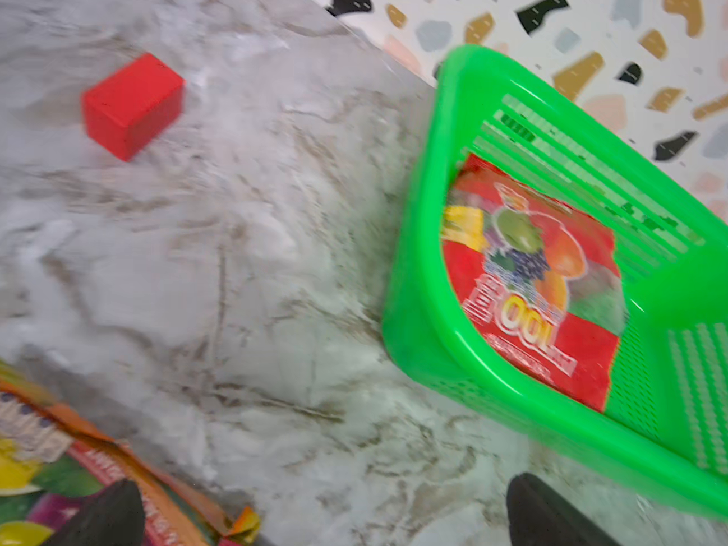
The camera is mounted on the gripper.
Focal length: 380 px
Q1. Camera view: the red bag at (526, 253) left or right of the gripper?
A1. right

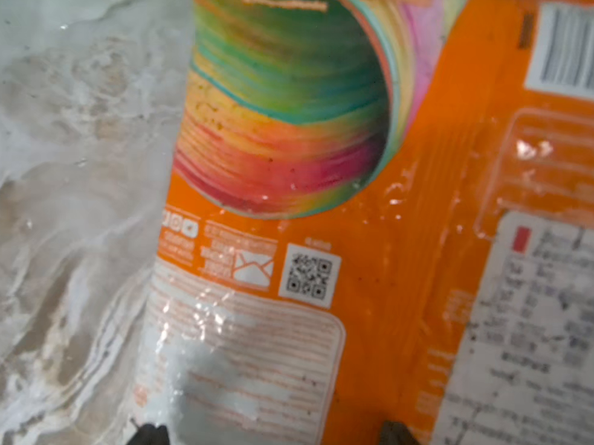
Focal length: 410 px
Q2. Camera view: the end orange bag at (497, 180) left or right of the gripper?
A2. right

